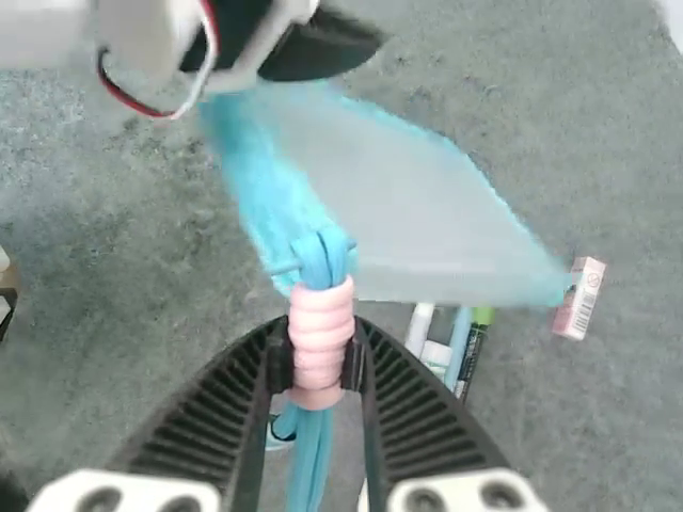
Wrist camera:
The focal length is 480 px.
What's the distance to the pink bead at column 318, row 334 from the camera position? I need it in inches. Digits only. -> 4.6
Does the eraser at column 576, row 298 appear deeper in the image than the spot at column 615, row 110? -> no
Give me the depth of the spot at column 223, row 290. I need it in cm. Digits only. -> 30.5
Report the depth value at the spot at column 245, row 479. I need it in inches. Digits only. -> 3.4
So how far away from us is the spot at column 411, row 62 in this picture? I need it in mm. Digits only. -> 371
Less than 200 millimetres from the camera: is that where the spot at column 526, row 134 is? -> no
